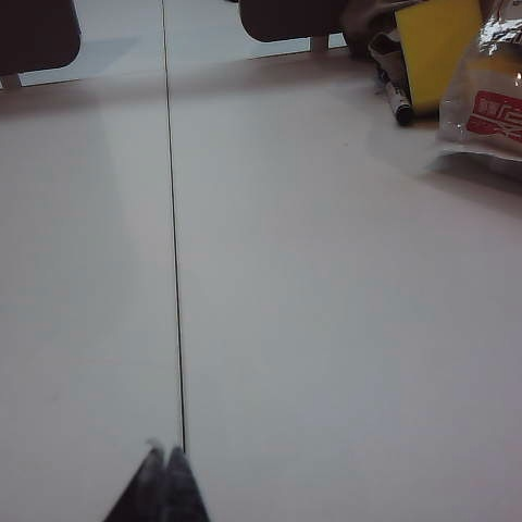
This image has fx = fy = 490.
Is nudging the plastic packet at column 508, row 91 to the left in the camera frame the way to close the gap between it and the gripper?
yes
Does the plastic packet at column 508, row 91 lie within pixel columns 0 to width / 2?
no
